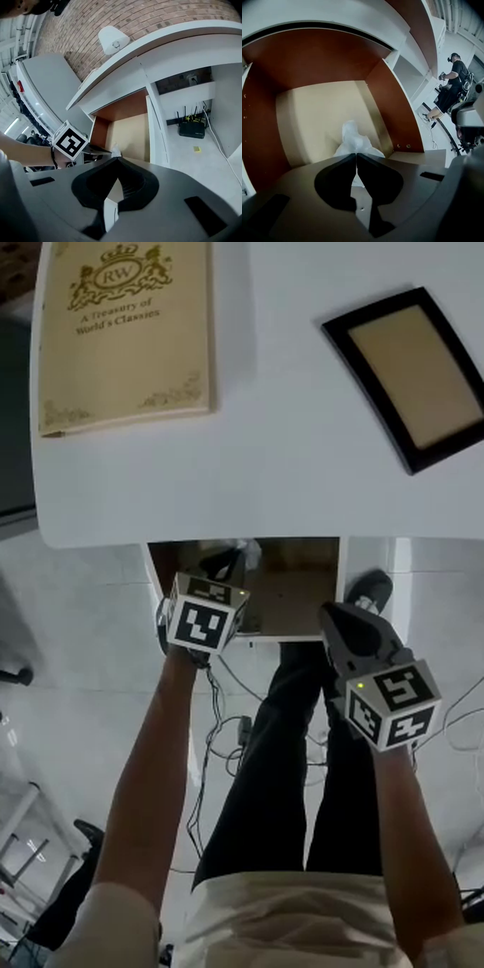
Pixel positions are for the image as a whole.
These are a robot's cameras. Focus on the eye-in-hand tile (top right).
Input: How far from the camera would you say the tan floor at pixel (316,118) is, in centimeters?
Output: ~12.9 cm
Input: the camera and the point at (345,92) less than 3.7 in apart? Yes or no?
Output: no
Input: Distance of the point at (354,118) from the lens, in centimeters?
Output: ~17.1 cm
